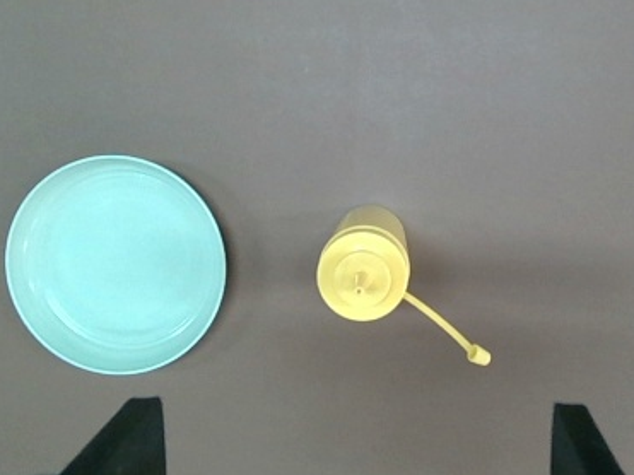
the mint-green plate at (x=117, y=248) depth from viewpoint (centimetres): 60.2
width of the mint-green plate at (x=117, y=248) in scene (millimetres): 196
